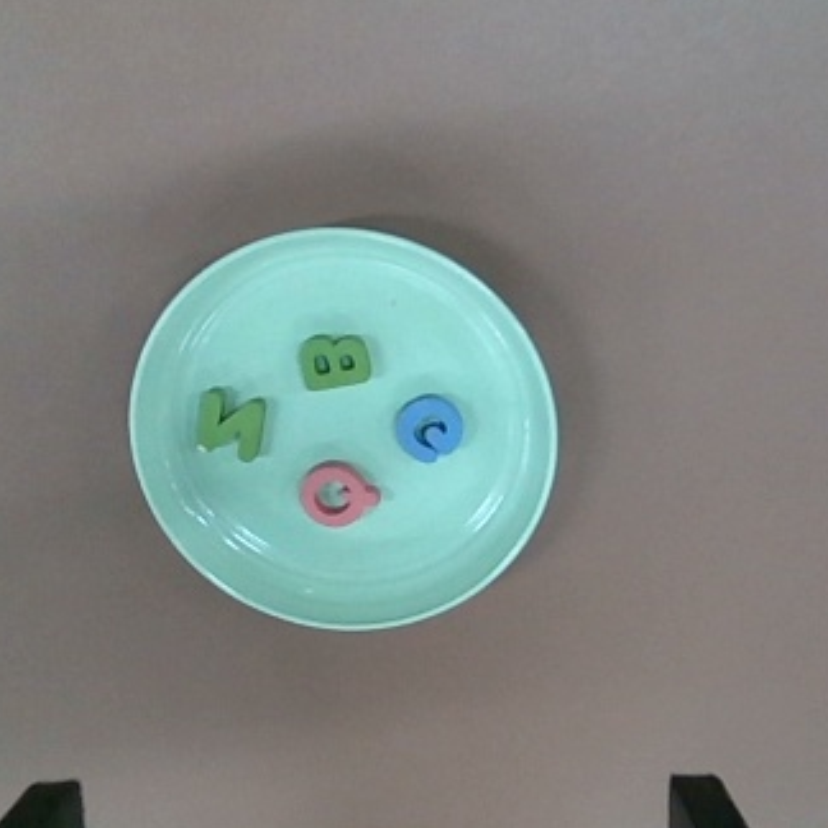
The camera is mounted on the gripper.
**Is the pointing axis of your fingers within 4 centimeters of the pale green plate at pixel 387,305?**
No

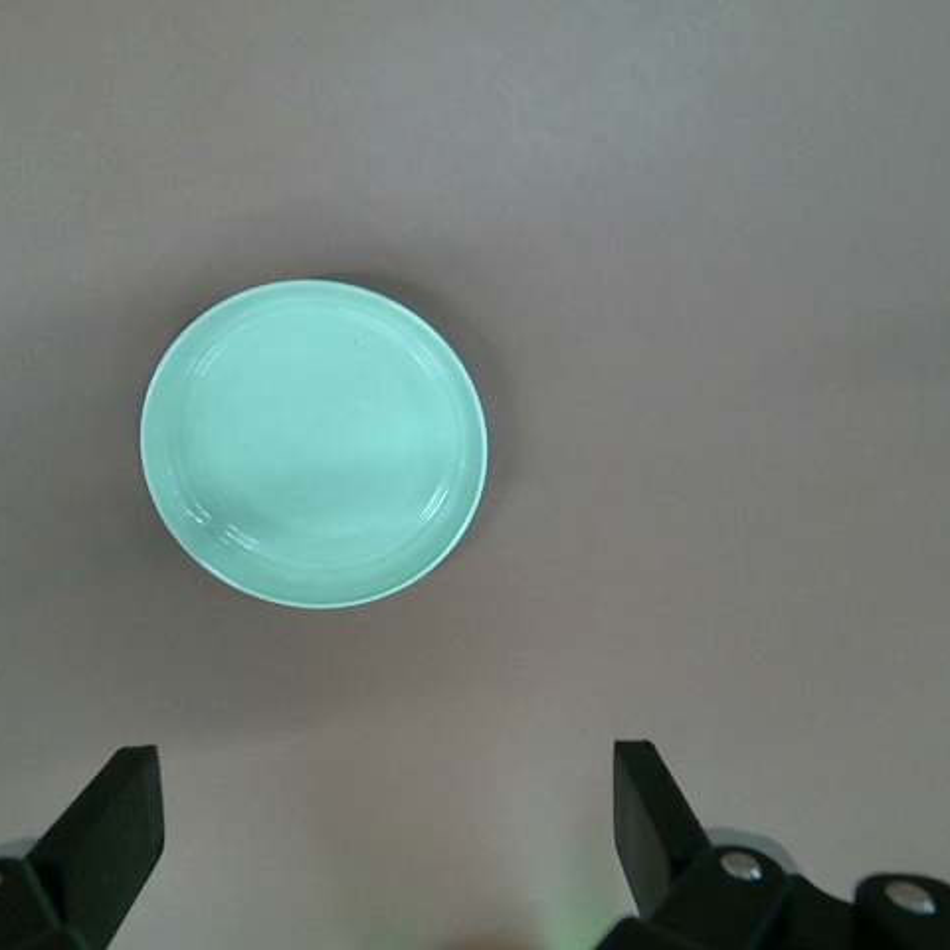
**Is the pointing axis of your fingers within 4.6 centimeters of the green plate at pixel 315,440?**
No

